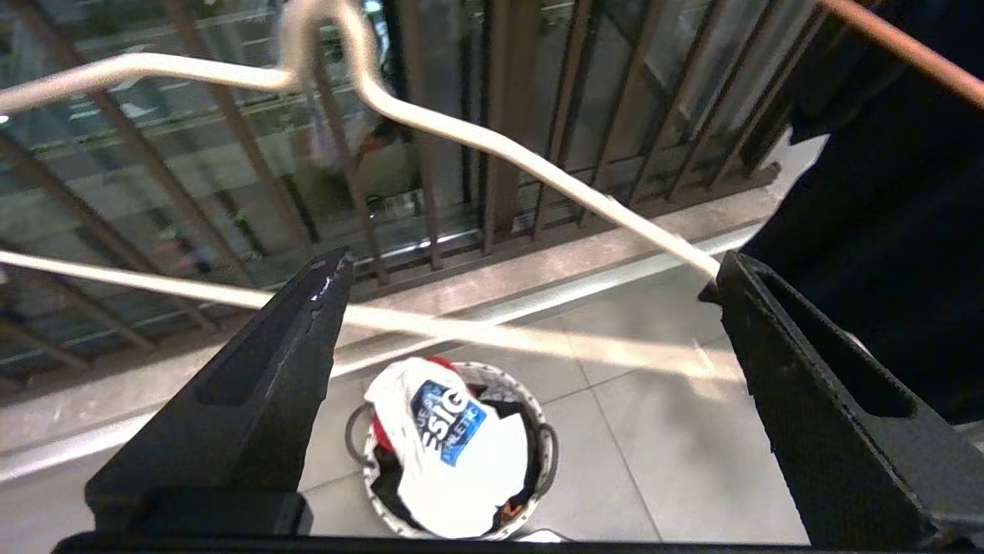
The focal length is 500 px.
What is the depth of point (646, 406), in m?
1.418
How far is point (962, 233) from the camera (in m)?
0.536
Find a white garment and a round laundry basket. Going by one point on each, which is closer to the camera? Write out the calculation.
White garment: at (459, 447), depth ≈ 96.0 cm
Round laundry basket: at (480, 374), depth ≈ 113.3 cm
Compare the depths: 96.0 < 113.3
Closer to the camera: white garment
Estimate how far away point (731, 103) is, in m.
1.121
